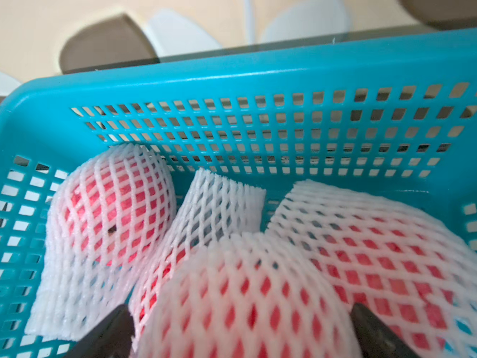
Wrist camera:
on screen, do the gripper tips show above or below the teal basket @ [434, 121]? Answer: The gripper tips appear below the teal basket @ [434, 121] in the image.
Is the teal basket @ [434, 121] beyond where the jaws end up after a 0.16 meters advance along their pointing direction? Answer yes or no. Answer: no
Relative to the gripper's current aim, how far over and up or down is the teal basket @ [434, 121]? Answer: Move 0.107 meters to the right and 0.057 meters up to align with the teal basket @ [434, 121].
